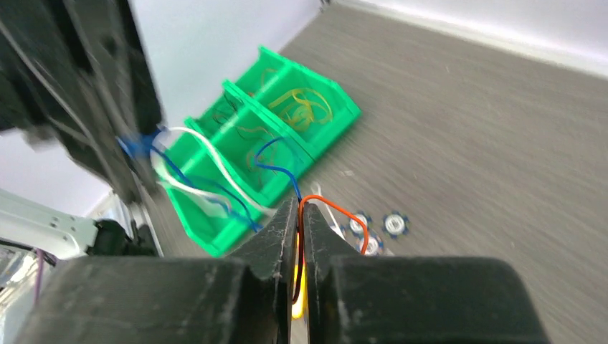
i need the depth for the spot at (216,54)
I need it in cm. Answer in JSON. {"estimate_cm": 80.9}
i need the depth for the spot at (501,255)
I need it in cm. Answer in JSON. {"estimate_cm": 37.5}
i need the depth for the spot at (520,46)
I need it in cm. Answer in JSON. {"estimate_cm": 50.2}
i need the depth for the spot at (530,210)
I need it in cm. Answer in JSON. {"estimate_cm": 38.4}
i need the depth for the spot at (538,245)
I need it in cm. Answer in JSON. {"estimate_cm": 36.3}
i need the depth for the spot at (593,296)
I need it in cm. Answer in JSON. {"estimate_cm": 32.2}
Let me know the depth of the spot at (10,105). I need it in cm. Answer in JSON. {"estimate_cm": 17.5}
